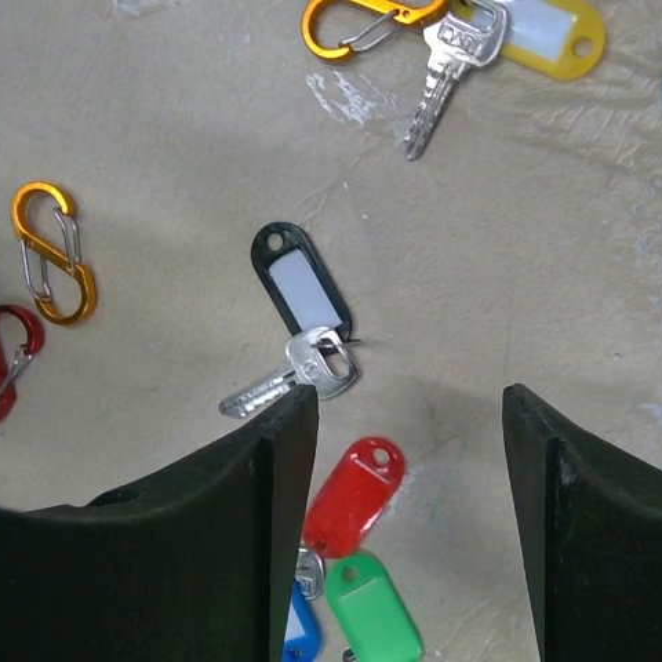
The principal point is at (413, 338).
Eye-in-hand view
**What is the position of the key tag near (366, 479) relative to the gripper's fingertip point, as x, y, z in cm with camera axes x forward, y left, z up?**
[3.8, 1.5, -3.3]

